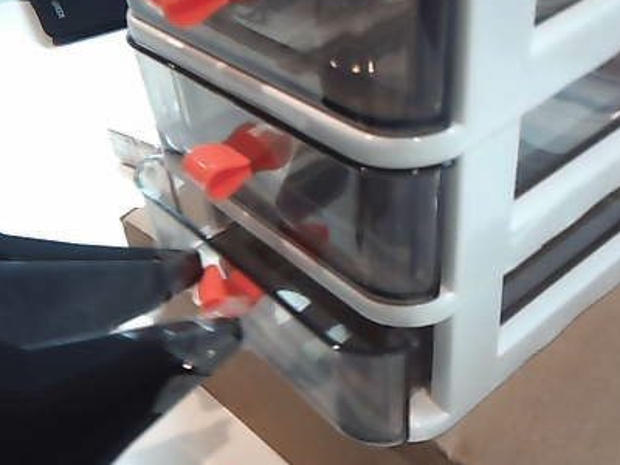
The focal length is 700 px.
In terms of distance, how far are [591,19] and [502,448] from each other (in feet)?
0.391

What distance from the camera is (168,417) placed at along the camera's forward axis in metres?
0.336

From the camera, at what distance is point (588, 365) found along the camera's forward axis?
229 mm

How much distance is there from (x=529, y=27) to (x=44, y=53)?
0.647 m

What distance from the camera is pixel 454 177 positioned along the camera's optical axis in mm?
157

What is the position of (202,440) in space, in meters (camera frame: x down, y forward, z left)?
(0.096, 0.325, 0.050)

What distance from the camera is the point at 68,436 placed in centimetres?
16.8

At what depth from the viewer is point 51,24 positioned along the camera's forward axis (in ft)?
2.346

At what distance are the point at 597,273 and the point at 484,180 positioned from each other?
100mm

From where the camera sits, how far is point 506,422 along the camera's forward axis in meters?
0.214

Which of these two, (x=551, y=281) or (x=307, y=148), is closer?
(x=307, y=148)

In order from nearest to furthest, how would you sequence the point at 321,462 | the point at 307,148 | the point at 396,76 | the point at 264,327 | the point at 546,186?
the point at 396,76 → the point at 307,148 → the point at 546,186 → the point at 264,327 → the point at 321,462

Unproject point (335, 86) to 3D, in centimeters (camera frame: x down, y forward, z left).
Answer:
(-3.2, 15.4, -0.6)

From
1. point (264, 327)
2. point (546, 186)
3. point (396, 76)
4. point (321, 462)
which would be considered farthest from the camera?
point (321, 462)

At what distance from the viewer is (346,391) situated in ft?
0.666

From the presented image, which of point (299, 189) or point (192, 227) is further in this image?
point (192, 227)

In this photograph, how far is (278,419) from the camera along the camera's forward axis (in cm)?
29.4

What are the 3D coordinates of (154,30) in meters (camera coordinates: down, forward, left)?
(-0.058, 0.199, 0.044)

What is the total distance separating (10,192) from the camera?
0.503 meters

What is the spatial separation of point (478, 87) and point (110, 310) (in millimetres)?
129

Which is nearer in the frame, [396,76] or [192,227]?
[396,76]

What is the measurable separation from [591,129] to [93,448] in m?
0.164

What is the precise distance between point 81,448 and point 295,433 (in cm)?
13.0
